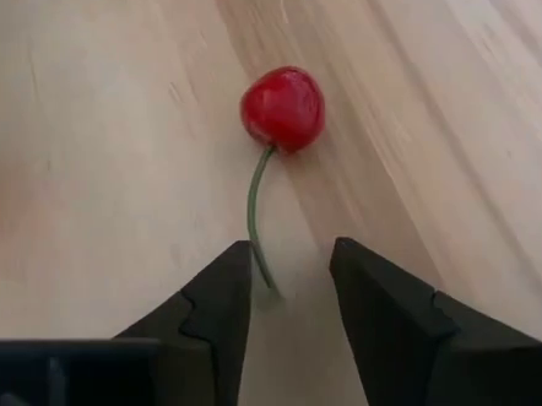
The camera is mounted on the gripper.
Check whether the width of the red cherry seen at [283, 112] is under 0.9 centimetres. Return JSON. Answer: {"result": false}
